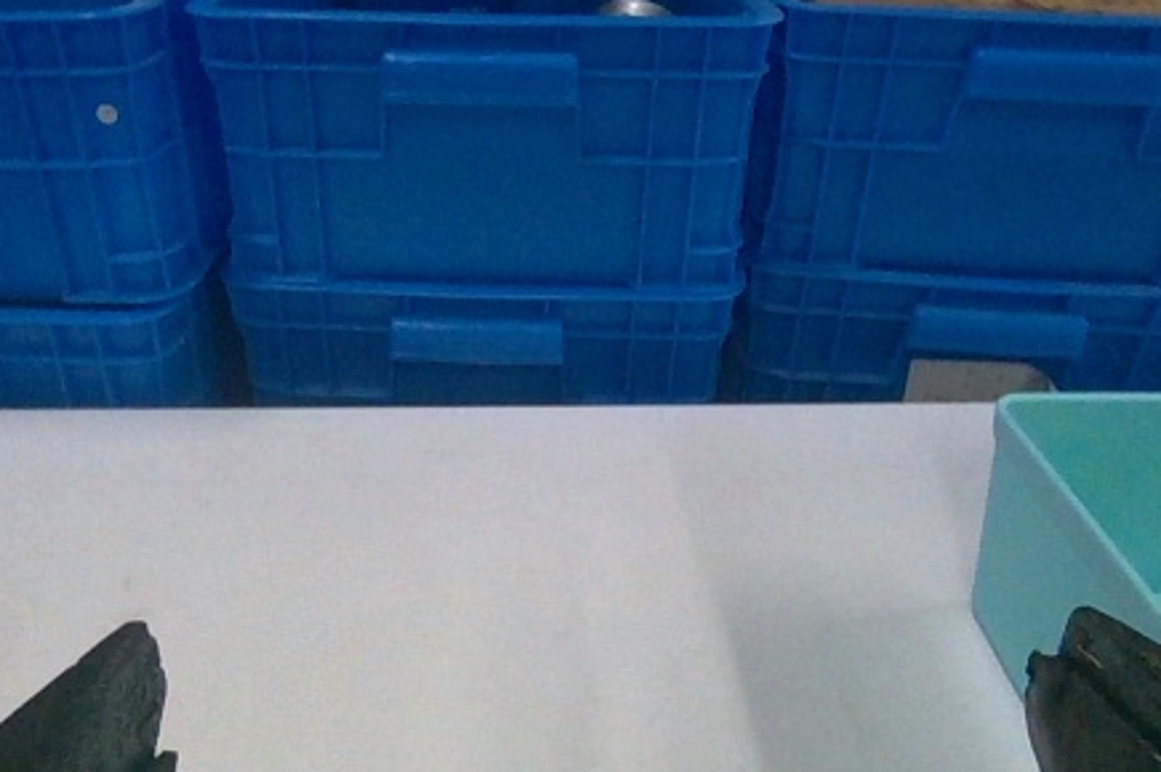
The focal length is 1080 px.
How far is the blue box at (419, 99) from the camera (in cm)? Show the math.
Actual size ≈ 28.9 cm
Opposite edges: (219, 99), (752, 99)
Size in pixels = 752 - 219 = 533 px
Distance = focal length × actual size / size in pixels = 1080 × 28.9 / 533 = 58.6 cm
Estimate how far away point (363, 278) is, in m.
0.639
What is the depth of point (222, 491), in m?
0.547
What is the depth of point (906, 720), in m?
0.414
